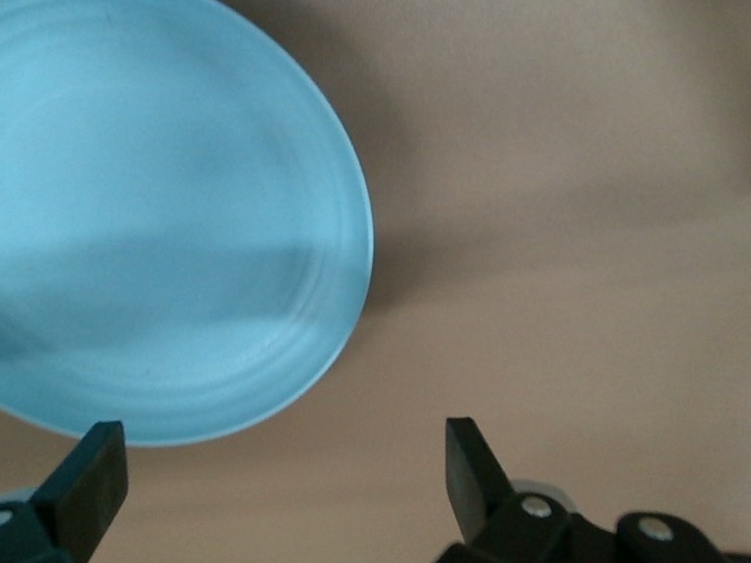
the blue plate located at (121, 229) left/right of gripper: left
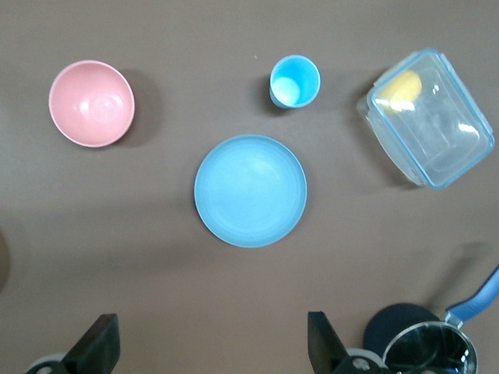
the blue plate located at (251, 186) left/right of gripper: right
